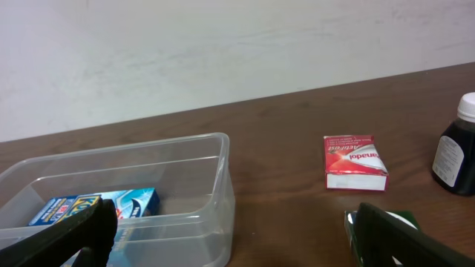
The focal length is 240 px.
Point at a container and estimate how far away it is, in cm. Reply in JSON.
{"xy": [182, 237], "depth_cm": 21.0}
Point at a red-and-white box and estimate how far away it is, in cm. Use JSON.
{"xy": [355, 169], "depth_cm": 29.4}
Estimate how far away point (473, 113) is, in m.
0.239
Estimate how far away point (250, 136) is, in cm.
46.9
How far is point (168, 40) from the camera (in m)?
0.551
